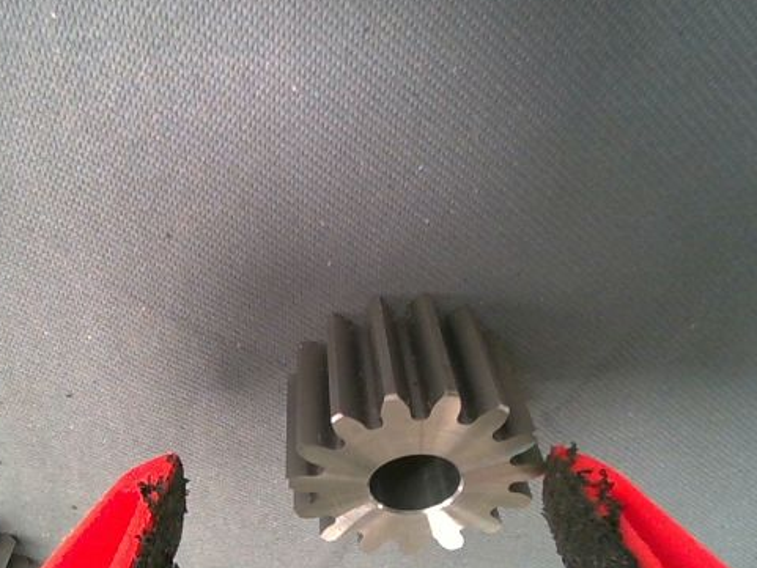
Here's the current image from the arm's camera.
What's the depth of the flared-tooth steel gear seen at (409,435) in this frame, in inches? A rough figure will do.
4 in.
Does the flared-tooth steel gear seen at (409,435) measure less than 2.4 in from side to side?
Yep.
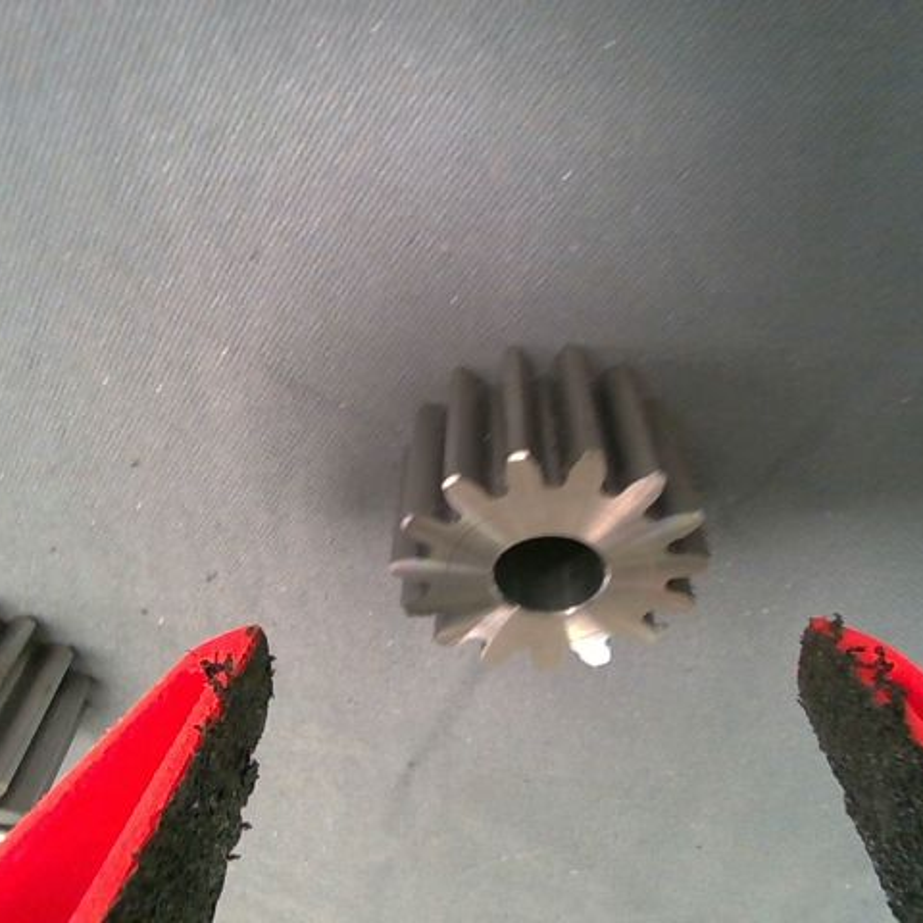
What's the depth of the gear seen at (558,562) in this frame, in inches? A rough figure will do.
4 in.
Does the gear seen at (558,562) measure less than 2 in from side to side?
Yep.
